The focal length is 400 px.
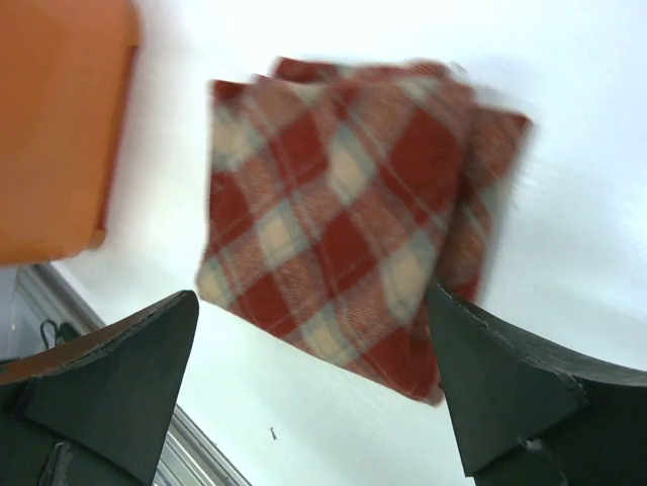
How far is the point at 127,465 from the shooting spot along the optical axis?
3.81 inches

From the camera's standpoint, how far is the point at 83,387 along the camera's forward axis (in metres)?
0.080

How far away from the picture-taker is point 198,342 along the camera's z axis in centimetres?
42.3

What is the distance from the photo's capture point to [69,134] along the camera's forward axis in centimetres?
42.8

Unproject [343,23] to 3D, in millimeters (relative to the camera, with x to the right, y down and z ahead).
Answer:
(14, -178, 314)

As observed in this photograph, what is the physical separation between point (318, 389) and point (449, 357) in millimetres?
234

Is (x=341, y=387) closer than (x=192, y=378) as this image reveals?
Yes

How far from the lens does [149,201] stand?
18.26 inches

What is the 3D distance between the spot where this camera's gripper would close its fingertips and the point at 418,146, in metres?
0.124

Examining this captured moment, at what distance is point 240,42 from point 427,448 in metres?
0.387

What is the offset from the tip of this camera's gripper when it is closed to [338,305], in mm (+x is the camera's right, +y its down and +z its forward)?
(14, 21, 124)

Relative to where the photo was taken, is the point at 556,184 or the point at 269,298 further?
the point at 269,298

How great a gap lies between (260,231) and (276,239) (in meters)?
0.018

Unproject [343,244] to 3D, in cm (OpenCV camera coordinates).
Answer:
(1.2, -0.2, 27.2)

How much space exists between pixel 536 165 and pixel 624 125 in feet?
0.154

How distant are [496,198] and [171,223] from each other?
1.119 ft

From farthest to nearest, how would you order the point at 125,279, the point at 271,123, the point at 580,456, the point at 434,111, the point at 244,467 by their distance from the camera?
the point at 125,279, the point at 244,467, the point at 271,123, the point at 434,111, the point at 580,456

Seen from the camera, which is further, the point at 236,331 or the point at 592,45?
the point at 236,331

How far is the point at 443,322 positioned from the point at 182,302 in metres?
0.087

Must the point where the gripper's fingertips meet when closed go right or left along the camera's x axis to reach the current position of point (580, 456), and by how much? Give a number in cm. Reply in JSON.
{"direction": "right", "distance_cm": 4.5}

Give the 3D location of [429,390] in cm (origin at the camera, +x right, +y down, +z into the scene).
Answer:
(6.7, 9.2, 25.4)

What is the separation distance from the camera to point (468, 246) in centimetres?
25.0

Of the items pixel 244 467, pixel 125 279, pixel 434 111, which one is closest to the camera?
pixel 434 111

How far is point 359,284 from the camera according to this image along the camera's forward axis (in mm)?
265

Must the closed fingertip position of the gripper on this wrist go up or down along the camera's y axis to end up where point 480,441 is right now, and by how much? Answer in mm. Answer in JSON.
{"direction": "down", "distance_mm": 30}

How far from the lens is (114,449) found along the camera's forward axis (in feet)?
0.299

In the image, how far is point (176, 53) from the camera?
42.9cm
